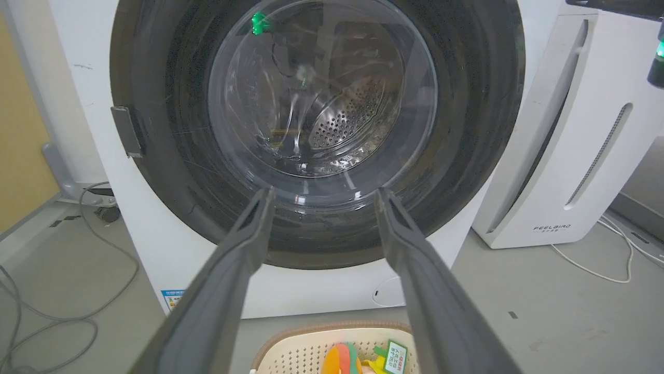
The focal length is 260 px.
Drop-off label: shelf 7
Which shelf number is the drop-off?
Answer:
The drop-off is shelf 7.
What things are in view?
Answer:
A front-loading washing machine, a basket with colourful items, a white appliance, some cables and two gripper fingers.
I want to know how far the spot at x=397, y=52 is from the camera. Answer in millimeters. Reply in plain English.
Answer:
339 millimeters, roughly.
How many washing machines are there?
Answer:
Just one.
What distance is the spot at x=524, y=168 from the camera at (millimeters)? Reply in plain English.
Answer:
Roughly 691 millimeters from the viewpoint.
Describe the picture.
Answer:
A gripper faces the closed round door of a white washing machine, with a basket of colourful items on the floor below and a white appliance to the right.
